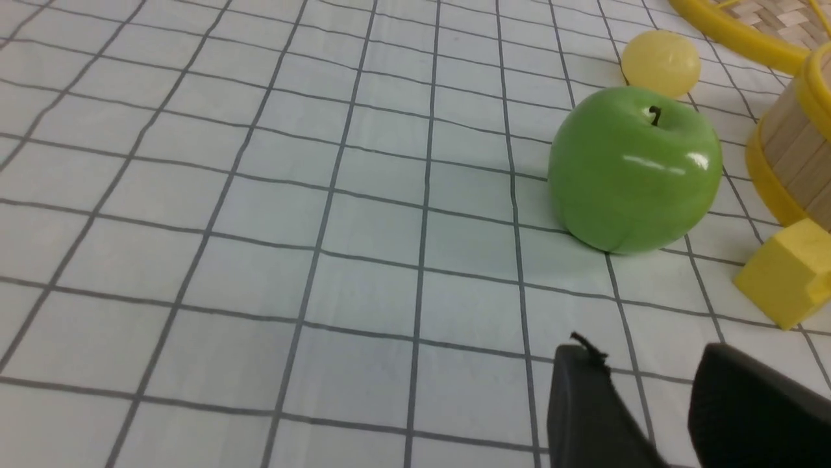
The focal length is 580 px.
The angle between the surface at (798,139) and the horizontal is 87°.
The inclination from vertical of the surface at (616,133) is 43°.
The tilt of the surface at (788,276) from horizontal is 89°.
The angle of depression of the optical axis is 44°.
